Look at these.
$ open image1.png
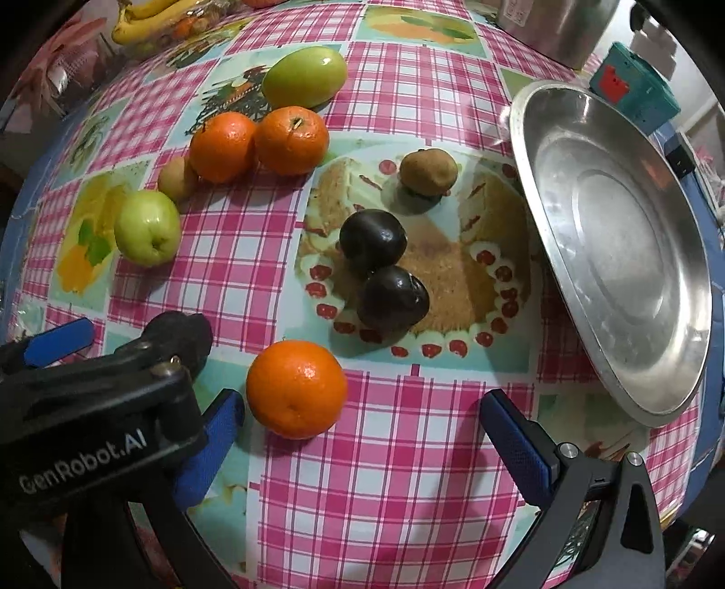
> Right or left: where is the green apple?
left
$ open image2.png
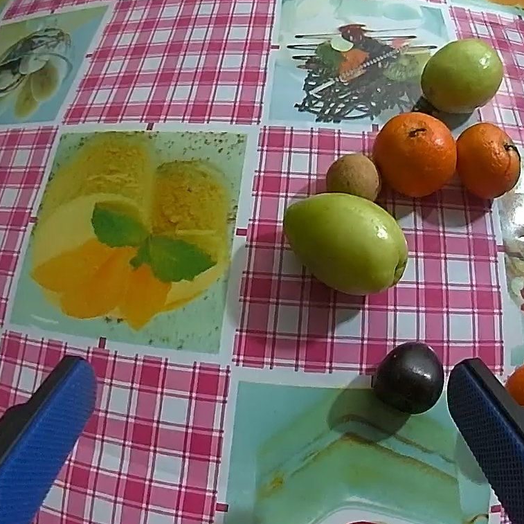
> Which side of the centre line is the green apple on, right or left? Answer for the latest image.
right
